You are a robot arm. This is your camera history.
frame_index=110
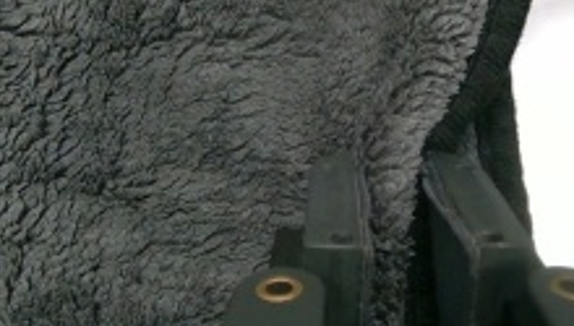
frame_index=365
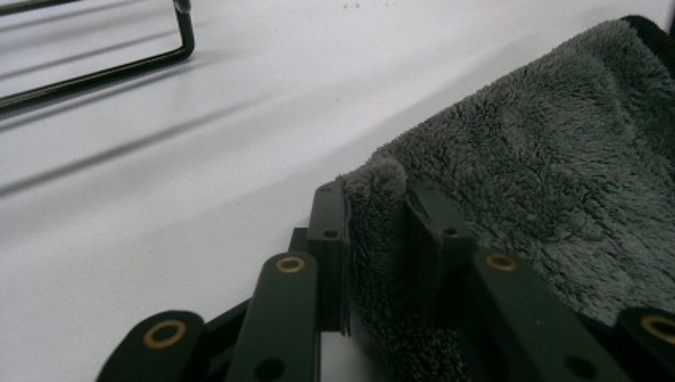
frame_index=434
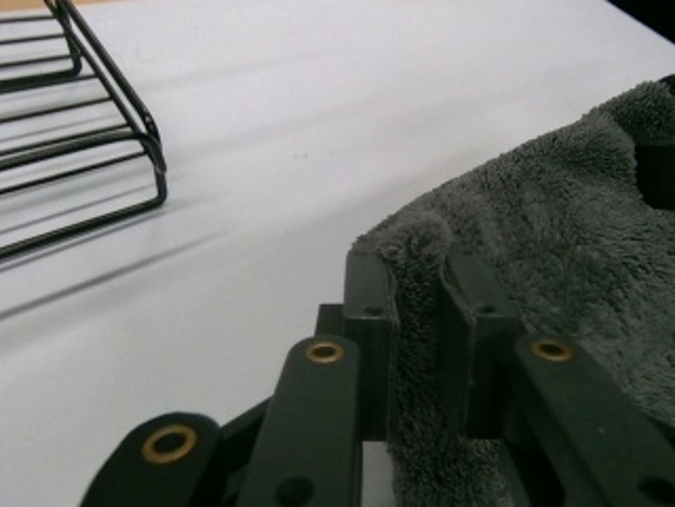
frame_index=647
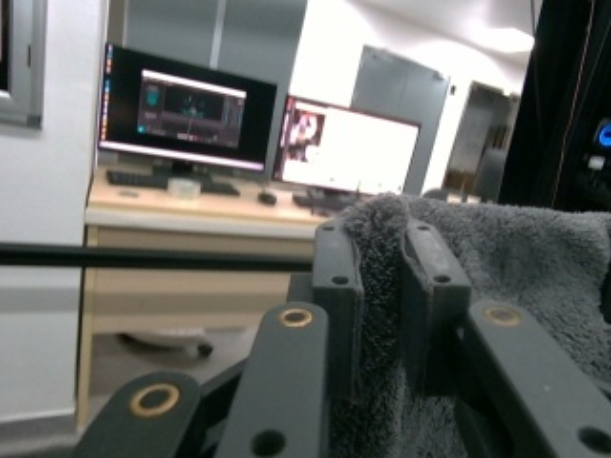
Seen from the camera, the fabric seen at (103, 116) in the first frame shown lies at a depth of 10.4 centimetres.
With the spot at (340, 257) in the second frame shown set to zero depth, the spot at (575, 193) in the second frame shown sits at 3.4 centimetres.
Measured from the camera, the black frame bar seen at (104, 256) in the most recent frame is 89.0 centimetres away.
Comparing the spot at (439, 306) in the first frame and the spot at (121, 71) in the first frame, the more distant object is the spot at (121, 71) in the first frame.
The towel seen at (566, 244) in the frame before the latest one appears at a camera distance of 14.4 centimetres.
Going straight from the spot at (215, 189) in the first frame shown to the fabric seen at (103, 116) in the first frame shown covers 2.5 centimetres.
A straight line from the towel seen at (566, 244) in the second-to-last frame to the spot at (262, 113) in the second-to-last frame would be 18.3 centimetres long.
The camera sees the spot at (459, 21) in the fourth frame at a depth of 481.1 centimetres.
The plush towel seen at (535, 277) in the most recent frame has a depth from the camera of 14.7 centimetres.
